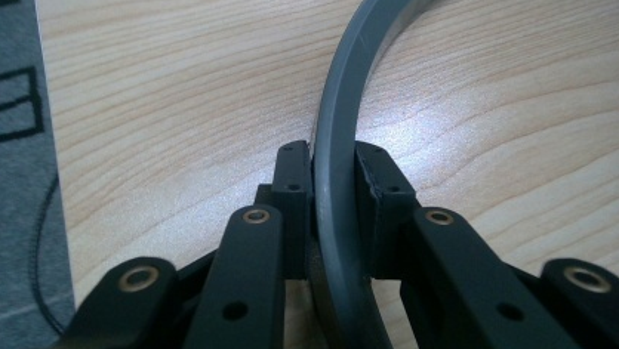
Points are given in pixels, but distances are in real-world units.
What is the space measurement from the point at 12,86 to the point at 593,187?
3.651ft

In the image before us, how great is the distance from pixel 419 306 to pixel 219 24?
0.126 m

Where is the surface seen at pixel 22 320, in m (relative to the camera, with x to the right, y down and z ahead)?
(-0.584, 0.298, 0.653)

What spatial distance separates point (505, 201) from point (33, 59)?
1.107 m

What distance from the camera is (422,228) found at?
0.068 m

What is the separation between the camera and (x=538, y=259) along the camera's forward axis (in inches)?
4.30

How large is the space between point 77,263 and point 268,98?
0.086m

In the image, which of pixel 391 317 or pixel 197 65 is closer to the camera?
pixel 391 317

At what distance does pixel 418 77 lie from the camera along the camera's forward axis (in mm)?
128

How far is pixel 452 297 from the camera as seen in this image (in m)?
0.054

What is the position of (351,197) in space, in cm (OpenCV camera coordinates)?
(1.1, 0.6, 8.5)

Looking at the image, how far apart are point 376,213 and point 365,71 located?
4.6 cm

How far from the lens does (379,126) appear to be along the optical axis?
0.398 ft

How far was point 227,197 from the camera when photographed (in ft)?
0.366

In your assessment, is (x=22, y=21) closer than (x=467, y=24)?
No

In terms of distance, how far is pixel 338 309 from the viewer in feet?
0.240

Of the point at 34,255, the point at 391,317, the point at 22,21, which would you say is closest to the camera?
the point at 391,317

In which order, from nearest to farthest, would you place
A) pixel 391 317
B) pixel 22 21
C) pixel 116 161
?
pixel 391 317 < pixel 116 161 < pixel 22 21

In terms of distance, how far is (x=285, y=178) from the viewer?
0.266ft

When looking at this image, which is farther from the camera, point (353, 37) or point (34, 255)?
point (34, 255)

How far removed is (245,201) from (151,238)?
3.3 cm

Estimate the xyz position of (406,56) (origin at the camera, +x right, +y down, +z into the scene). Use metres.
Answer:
(0.040, -0.048, 0.131)

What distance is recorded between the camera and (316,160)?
84mm
